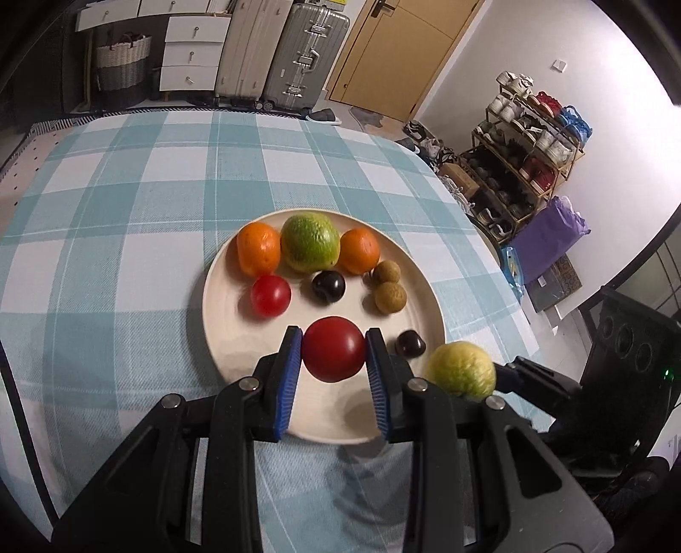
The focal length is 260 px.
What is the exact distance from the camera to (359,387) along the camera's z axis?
20.7cm

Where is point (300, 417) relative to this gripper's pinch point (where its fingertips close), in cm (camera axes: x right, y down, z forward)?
(-2.5, 7.7, 3.9)

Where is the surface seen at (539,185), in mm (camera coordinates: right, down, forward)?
(1317, -518, 1233)

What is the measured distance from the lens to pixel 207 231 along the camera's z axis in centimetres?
23.9

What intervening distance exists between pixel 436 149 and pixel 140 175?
2.29 m

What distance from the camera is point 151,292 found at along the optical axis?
182mm

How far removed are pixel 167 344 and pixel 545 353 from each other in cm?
183.1

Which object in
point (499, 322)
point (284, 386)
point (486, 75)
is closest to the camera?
point (284, 386)

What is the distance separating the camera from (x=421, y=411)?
65 mm

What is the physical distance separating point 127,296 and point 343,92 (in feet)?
8.42

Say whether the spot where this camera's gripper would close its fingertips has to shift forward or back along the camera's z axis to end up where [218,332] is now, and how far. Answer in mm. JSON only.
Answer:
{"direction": "forward", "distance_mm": 44}

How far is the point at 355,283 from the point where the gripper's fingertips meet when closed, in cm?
13.5

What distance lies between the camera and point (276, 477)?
0.14m

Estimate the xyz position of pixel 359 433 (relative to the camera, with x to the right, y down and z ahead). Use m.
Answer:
(0.018, 0.120, 0.159)

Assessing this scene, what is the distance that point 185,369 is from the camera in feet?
0.53

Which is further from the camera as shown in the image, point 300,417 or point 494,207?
point 494,207

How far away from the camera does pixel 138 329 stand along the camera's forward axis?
0.16 metres

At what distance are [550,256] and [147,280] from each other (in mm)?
1836

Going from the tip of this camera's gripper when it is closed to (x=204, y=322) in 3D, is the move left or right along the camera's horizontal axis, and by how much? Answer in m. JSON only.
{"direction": "left", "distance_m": 0.088}

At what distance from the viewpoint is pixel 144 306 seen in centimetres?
17.2

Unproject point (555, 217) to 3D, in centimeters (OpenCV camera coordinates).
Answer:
(132.5, -29.1, 112.9)

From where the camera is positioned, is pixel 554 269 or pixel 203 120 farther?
pixel 554 269

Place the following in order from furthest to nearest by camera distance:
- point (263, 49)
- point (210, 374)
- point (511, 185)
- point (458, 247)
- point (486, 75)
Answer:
1. point (486, 75)
2. point (511, 185)
3. point (263, 49)
4. point (458, 247)
5. point (210, 374)

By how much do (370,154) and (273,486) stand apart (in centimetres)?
52.1

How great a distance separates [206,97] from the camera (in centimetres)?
127.2

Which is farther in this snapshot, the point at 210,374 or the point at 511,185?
the point at 511,185

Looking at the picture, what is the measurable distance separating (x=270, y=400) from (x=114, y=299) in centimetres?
18.9
